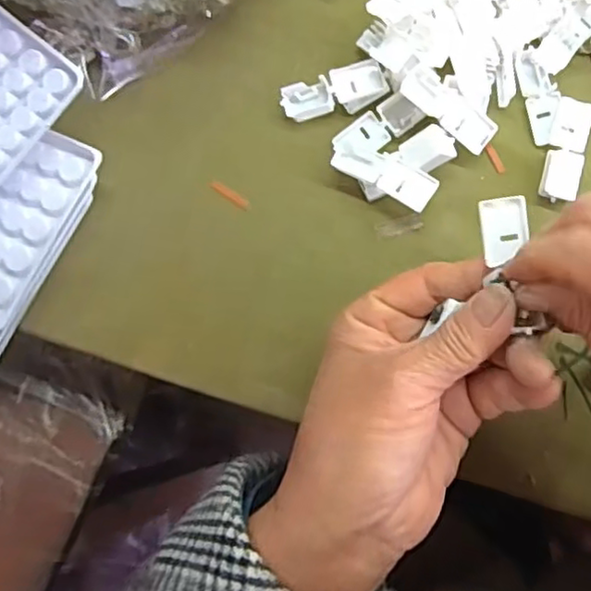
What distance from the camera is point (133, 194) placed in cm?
35.0

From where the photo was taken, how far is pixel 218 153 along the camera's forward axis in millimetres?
348

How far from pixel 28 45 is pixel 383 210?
189 millimetres

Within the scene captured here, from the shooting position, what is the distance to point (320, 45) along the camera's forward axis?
0.365 meters

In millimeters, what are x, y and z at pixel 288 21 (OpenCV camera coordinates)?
(-3, -159, 362)

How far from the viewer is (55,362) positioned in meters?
0.395

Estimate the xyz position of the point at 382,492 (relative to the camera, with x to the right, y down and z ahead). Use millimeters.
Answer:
(34, 67, 250)

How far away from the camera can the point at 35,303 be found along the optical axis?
0.363m

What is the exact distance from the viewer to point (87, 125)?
35.1 cm

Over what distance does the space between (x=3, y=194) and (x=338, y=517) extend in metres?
0.221

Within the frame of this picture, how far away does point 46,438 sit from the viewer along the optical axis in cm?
39.1

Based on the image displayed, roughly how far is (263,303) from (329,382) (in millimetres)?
85

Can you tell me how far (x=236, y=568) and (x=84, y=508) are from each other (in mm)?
149

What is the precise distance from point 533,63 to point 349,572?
26.2 centimetres

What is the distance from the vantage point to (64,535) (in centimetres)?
38.7

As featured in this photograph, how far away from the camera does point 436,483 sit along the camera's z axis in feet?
0.899

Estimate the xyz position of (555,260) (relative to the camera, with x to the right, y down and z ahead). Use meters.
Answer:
(0.091, -0.013, 0.216)
